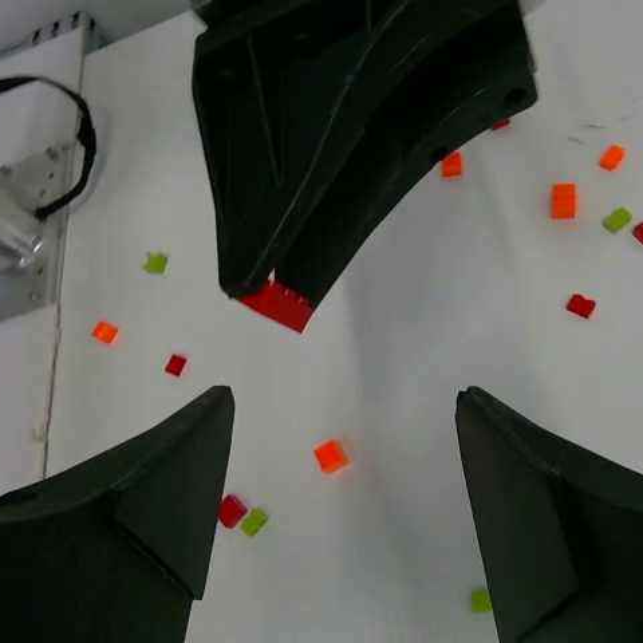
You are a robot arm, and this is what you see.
Which side of the frame should the arm head for if it wants to touch the orange lego seen at (564, 197): left or right? Answer: right
Which way does the green brick seen at (618, 220) travel if it's shoved outward, away from the photo's middle, left or right? Answer: right
Would tapping the orange lego seen at (564, 197) from the left move it closer to the middle of the image? Answer: no
